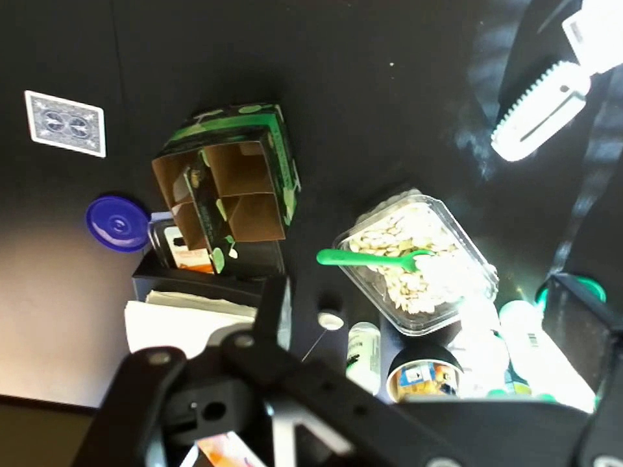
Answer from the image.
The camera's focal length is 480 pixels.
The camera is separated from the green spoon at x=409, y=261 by 576 millimetres.
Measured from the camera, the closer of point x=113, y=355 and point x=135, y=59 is point x=135, y=59.
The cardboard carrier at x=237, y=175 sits 485 millimetres from the camera.
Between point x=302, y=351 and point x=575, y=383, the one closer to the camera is point x=575, y=383.
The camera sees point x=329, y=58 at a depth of 499 millimetres.
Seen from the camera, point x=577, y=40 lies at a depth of 456 millimetres.
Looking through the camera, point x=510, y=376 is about 607 millimetres away.
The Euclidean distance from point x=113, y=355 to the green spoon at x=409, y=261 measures 552 millimetres.
